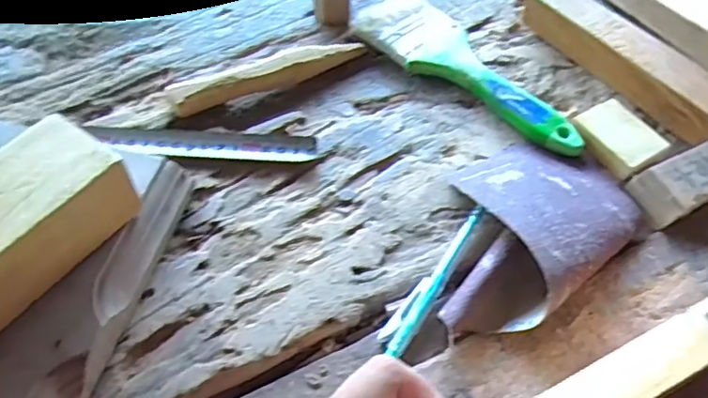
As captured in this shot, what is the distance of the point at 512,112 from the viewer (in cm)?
37.8

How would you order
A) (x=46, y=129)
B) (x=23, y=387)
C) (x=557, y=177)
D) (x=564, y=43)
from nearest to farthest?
(x=23, y=387)
(x=46, y=129)
(x=557, y=177)
(x=564, y=43)

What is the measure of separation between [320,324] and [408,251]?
6.8 cm

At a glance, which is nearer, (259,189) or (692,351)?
(692,351)

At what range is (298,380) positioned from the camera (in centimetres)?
28.5

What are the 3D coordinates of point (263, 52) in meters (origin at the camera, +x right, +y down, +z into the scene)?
(-0.069, -0.113, 0.429)

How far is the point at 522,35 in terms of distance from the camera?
1.484 feet

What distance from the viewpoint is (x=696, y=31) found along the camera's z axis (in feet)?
1.28

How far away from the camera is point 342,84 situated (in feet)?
1.38

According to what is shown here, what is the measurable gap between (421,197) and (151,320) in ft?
0.56

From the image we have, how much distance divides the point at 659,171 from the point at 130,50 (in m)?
0.38

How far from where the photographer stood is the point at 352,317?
0.30 m

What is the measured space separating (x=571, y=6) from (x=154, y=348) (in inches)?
14.58

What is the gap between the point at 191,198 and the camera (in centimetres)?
34.4

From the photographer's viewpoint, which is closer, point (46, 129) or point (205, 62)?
point (46, 129)

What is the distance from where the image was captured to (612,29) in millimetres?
408

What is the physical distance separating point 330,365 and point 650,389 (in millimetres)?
149

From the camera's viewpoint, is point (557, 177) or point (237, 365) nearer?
point (237, 365)

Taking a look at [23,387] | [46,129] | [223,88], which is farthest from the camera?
[223,88]

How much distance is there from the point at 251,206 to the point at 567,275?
184mm

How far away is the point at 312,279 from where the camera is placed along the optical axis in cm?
31.2

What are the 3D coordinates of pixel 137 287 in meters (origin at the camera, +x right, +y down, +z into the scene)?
(-0.115, 0.047, 0.298)

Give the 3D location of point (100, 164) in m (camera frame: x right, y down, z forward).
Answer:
(-0.122, -0.017, 0.270)
